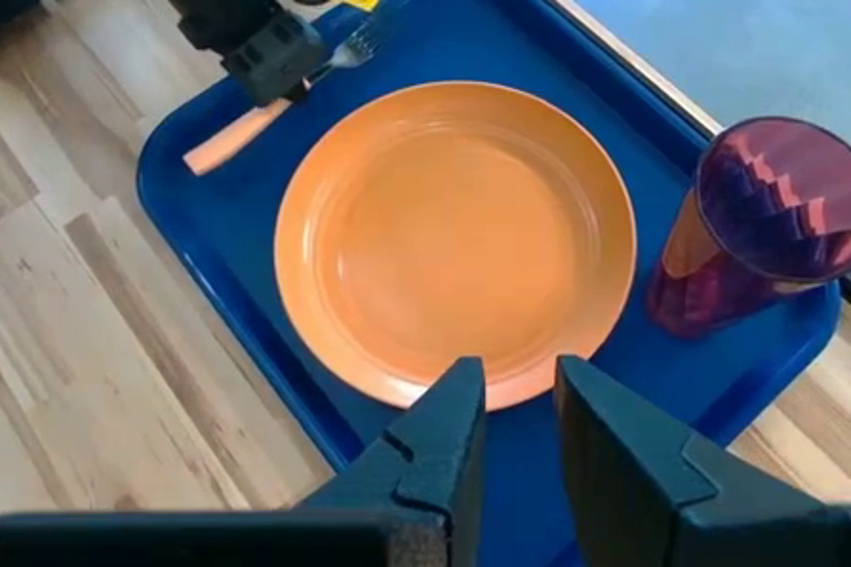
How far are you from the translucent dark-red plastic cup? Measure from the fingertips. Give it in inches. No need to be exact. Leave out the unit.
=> 9
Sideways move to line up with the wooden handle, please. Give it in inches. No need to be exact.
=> left: 8
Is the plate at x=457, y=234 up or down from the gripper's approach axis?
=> down
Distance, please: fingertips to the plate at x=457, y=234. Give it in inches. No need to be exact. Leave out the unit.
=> 14
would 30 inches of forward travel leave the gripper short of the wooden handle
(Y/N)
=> N
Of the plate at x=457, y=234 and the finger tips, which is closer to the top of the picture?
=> the plate at x=457, y=234
